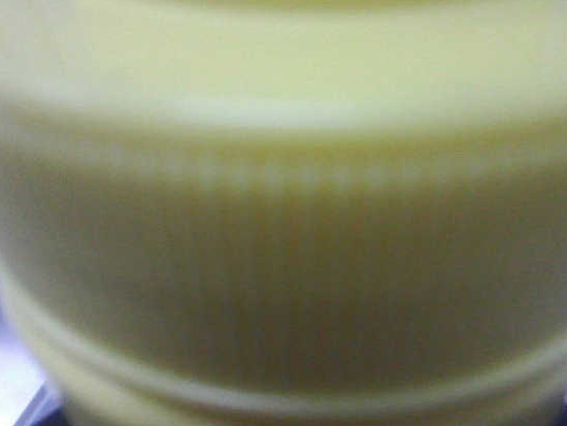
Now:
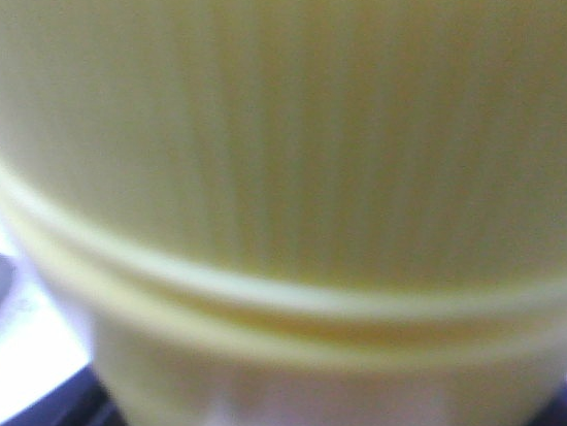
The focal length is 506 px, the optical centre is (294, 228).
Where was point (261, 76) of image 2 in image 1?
[422, 219]
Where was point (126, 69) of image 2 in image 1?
[352, 199]
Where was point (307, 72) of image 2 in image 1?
[445, 221]
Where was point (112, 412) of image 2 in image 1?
on the gripper
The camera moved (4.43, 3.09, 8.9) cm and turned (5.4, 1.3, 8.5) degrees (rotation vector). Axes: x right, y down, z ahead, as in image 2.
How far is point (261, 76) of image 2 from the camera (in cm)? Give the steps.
In image 1: (422, 219)
Lens distortion: small
Without the rotation = (422, 219) rotated by (-5.4, -1.3, -8.5) degrees = (411, 249)
Shift in y = 249 − 76 = 173 px
Pixels from centre = 249 − 228 = 21 px
Depth = (focal length × move down − pixels from centre × move ahead) ÷ shift = (506 × 3.09 − 21 × 8.9) ÷ 173 = (1563.54 − 186.9) ÷ 173 = 1376.64 ÷ 173 = 8.0 cm
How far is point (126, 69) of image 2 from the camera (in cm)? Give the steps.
In image 1: (352, 199)
Lens distortion: small
Without the rotation = (352, 199) rotated by (-5.4, -1.3, -8.5) degrees = (339, 239)
Shift in x = 339 − 126 = 213 px
Pixels from centre = 339 − 294 = 45 px
Depth = (focal length × move right − pixels from centre × move ahead) ÷ shift = (506 × 4.43 − 45 × 8.9) ÷ 213 = (2241.58 − 400.5) ÷ 213 = 1841.08 ÷ 213 = 8.6 cm
